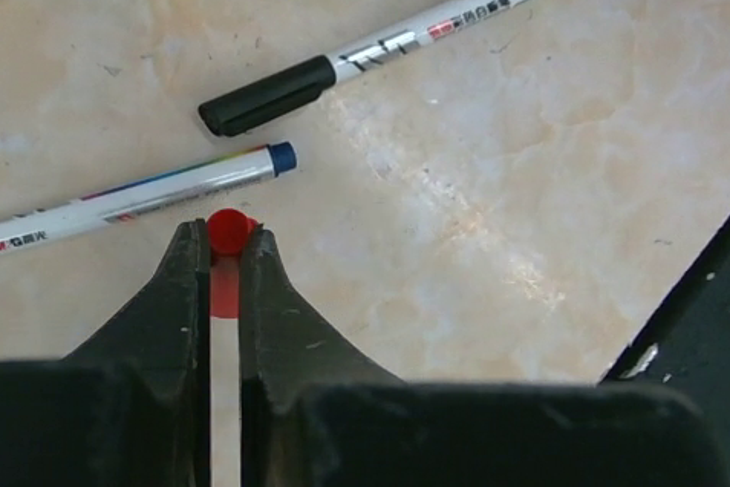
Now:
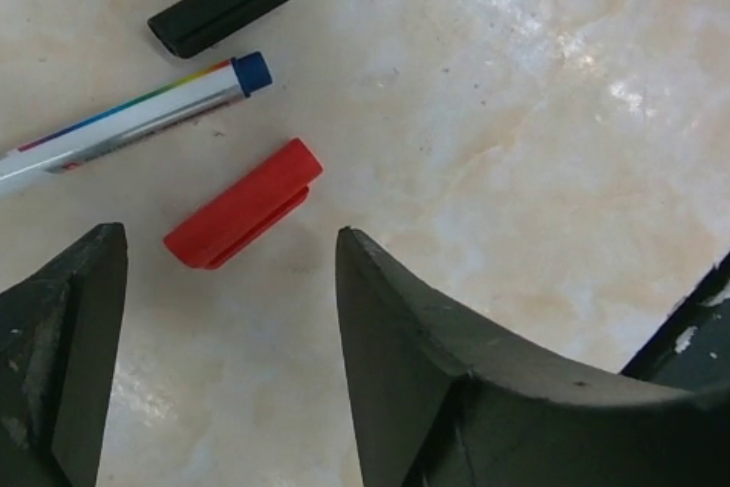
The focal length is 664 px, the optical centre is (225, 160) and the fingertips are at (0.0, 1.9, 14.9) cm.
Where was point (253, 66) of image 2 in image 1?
[284, 152]
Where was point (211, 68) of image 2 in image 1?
[249, 150]
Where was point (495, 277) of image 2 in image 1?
[461, 343]
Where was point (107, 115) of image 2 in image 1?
[161, 178]
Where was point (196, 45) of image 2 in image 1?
[236, 128]
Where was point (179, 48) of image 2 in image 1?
[224, 129]
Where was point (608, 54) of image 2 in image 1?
[545, 170]
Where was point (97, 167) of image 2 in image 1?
[144, 221]
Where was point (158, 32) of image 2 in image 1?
[205, 116]
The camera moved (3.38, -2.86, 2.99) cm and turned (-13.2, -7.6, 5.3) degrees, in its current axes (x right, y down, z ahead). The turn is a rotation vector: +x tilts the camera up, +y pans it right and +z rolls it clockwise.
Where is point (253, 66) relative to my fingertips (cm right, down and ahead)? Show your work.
In image 1: (284, 152)
Lens distortion: small
Corrected for the turn = (284, 152) rotated by (13.2, 7.6, -5.3) degrees = (370, -16)
Parallax in x = 370 - 253 = 117 px
Pixels from centre = 370 - 225 = 145 px
Depth = (focal length * move right - pixels from centre * move ahead) / parallax = (664 * 3.38 - 145 * 2.99) / 117 = (2244.32 - 433.55) / 117 = 1810.77 / 117 = 15.5 cm
Right of the camera = (x - centre x) * depth / focal length = (253 - 225) * 15.5 / 664 = 0.7 cm
Down from the camera = (y - centre y) * depth / focal length = (66 - 160) * 15.5 / 664 = -2.2 cm
From the fingertips = (right, down, depth) - fingertips = (0.7, -2.2, 15.5) - (0.0, 1.9, 14.9) = (0.7, -4.1, 0.6) cm
Is that point where the fingertips would close? no
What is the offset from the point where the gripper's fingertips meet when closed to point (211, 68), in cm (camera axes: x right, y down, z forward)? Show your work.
In image 1: (249, 150)
Lens distortion: small
Corrected for the turn = (249, 150) rotated by (13.2, 7.6, -5.3) degrees = (332, -14)
Parallax in x = 332 - 211 = 121 px
Pixels from centre = 332 - 225 = 107 px
Depth = (focal length * move right - pixels from centre * move ahead) / parallax = (664 * 3.38 - 107 * 2.99) / 121 = (2244.32 - 319.93) / 121 = 1924.39 / 121 = 15.9 cm
Right of the camera = (x - centre x) * depth / focal length = (211 - 225) * 15.9 / 664 = -0.3 cm
Down from the camera = (y - centre y) * depth / focal length = (68 - 160) * 15.9 / 664 = -2.2 cm
From the fingertips = (right, down, depth) - fingertips = (-0.3, -2.2, 15.9) - (0.0, 1.9, 14.9) = (-0.3, -4.1, 1.0) cm
Is that point where the fingertips would close? no
